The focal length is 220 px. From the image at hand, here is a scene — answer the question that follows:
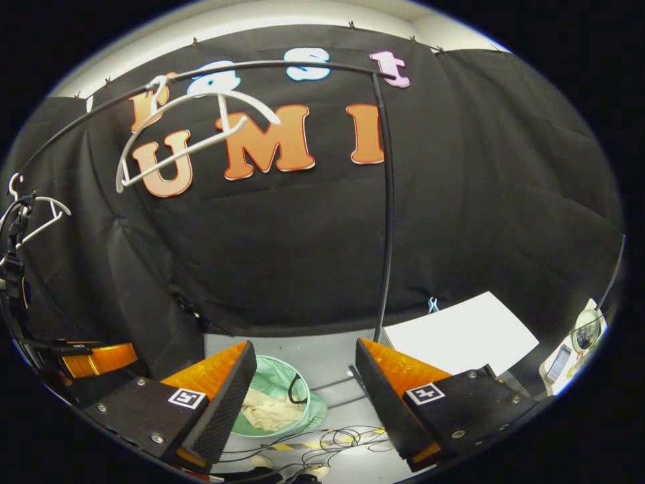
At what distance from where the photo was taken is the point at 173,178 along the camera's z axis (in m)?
0.74

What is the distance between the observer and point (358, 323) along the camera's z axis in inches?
51.13

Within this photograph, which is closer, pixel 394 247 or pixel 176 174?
pixel 176 174

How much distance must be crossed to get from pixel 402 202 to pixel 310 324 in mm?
984

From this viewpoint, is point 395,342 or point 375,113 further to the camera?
point 375,113

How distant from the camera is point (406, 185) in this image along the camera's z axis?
3.024ft

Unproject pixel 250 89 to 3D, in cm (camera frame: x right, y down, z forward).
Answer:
(-27.0, -71.6, 62.4)

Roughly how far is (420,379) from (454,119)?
1243 millimetres

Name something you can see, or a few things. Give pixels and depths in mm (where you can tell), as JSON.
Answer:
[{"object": "black rack post", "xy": [390, 222], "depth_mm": 468}, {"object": "white cabinet", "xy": [461, 333], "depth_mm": 572}, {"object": "hamper", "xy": [279, 378]}]

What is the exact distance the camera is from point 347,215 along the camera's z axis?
957 millimetres

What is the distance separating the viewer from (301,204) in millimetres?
913

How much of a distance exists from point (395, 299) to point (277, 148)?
114.0 cm

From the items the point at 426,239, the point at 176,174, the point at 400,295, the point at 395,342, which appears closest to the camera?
the point at 395,342

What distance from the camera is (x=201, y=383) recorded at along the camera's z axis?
70 millimetres

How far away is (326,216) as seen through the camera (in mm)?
949

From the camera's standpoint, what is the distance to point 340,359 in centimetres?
109.3

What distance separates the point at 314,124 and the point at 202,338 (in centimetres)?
159.6

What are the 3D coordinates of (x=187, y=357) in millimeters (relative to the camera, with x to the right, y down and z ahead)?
(-800, 800, 931)
